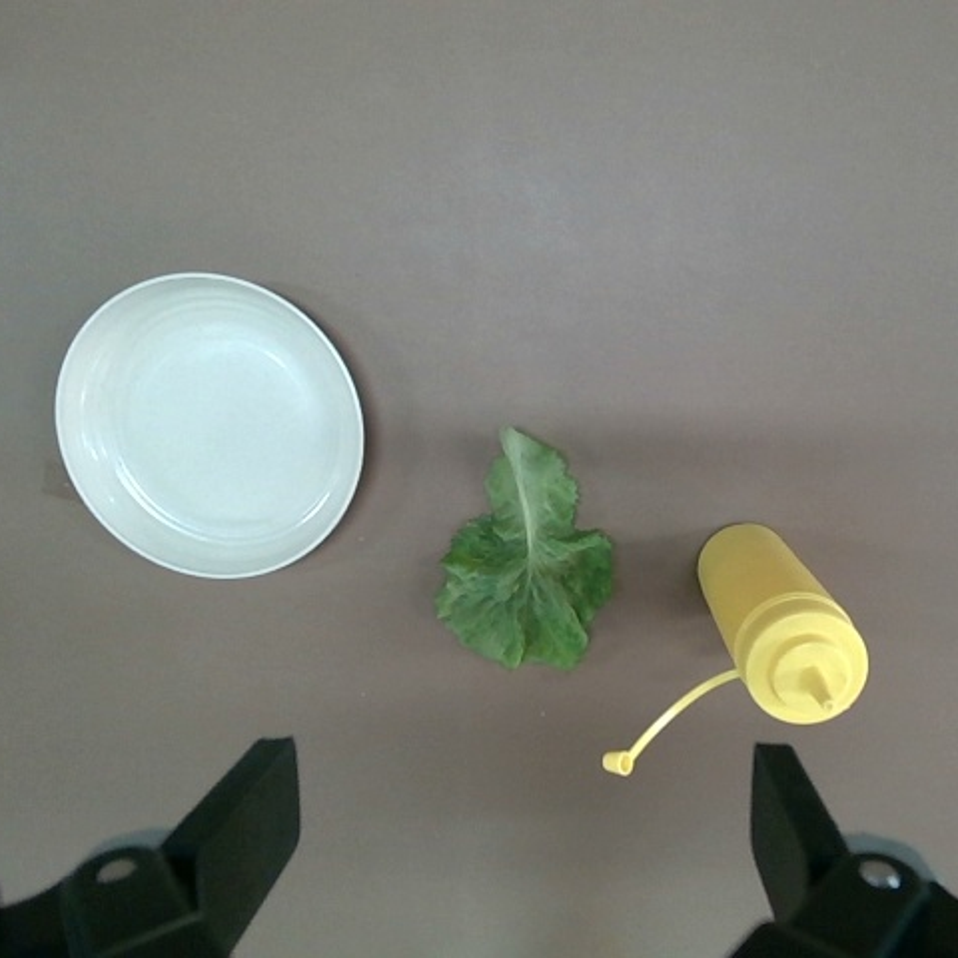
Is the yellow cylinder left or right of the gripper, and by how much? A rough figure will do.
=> The lateral offset of the yellow cylinder from the gripper fingertips is 12 cm to the right.
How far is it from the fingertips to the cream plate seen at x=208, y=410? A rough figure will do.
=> The gap from the gripper tips to the cream plate is around 44 cm.
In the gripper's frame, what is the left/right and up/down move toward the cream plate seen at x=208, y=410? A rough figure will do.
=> To line the gripper up with the cream plate seen at x=208, y=410 in its own frame, it should move 24 cm to the left and 7 cm up.
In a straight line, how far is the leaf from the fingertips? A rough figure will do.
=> Distance from the fingertips to the leaf: 37 cm.
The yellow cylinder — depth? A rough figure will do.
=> From the viewpoint of this photo, the yellow cylinder is 37 cm away.
